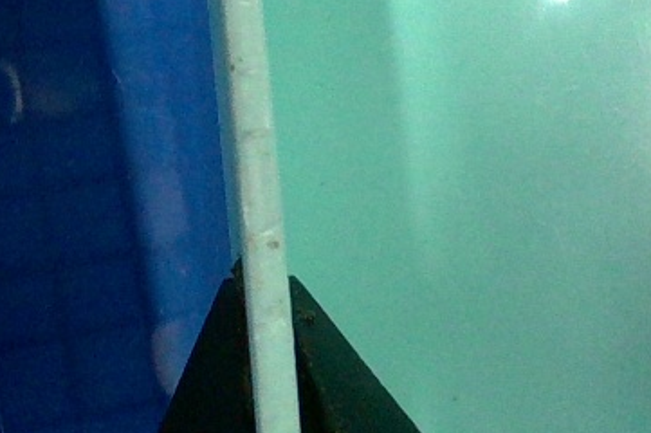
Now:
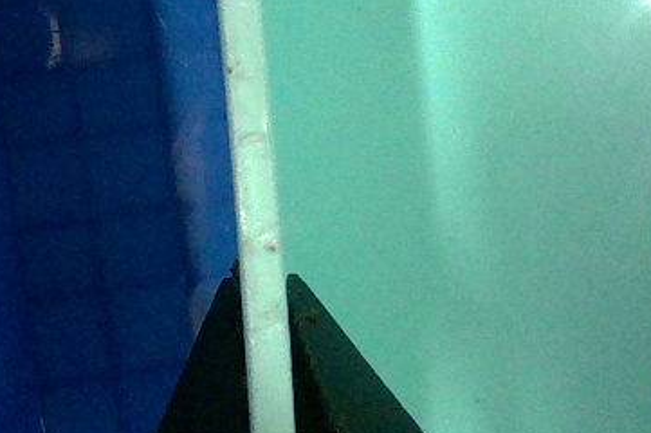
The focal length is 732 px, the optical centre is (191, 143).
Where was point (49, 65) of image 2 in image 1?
[12, 121]
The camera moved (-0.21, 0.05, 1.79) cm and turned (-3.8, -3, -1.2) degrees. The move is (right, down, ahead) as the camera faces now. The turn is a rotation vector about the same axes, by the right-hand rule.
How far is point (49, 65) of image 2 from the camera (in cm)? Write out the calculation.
In image 1: (12, 121)
Lens distortion: small
Without the rotation = (12, 121) rotated by (3.8, 3, 1.2) degrees = (52, 69)
Parallax in y = 69 - 65 = 4 px, too small to triangulate
Depth: about 29.4 cm
